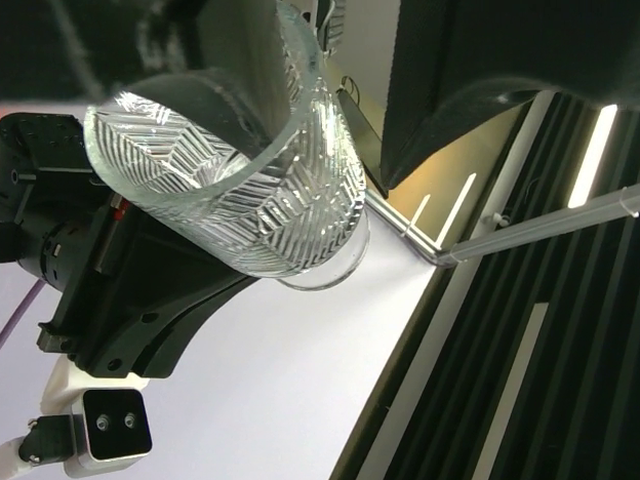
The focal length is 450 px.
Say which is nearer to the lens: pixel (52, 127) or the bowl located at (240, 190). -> the bowl located at (240, 190)
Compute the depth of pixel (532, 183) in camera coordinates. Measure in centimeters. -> 318.2 cm
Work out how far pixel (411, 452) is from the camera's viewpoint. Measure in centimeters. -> 241.9 cm
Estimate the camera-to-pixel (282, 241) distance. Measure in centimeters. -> 13.9 cm
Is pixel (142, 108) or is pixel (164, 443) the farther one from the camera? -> pixel (164, 443)
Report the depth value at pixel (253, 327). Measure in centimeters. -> 86.2 cm
